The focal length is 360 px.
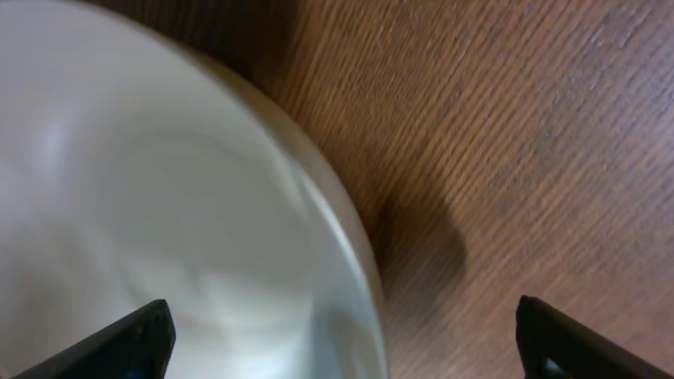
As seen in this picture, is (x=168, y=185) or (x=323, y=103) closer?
(x=323, y=103)

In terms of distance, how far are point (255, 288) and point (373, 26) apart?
117mm

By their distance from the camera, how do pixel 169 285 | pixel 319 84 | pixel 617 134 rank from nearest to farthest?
pixel 617 134 → pixel 319 84 → pixel 169 285

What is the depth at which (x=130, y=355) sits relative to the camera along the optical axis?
7.8 cm

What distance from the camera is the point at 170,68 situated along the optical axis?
0.424 feet

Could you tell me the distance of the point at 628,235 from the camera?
0.103m

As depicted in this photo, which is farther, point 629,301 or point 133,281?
point 133,281

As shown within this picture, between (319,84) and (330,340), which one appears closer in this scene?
(319,84)

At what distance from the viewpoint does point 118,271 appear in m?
0.189

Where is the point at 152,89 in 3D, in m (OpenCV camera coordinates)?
(-0.071, -0.039, 0.137)

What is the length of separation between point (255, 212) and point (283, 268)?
2.6cm

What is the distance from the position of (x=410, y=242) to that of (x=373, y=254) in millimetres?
14

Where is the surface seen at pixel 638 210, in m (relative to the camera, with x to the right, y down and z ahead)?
(0.085, 0.006, 0.100)

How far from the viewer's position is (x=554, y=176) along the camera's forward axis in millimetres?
104

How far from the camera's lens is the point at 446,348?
136 millimetres

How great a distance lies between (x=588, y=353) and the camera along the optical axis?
0.066 metres

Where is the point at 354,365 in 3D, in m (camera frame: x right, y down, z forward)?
(0.007, 0.071, 0.143)

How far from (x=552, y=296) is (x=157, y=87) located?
15.9 centimetres

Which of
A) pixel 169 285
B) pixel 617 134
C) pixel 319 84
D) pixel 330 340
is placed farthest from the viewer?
pixel 169 285

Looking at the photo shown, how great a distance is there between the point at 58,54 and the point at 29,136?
50 millimetres

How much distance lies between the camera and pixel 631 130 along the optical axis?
0.094 metres

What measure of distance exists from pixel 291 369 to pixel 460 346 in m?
0.080

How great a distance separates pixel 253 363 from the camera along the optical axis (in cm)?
17.7
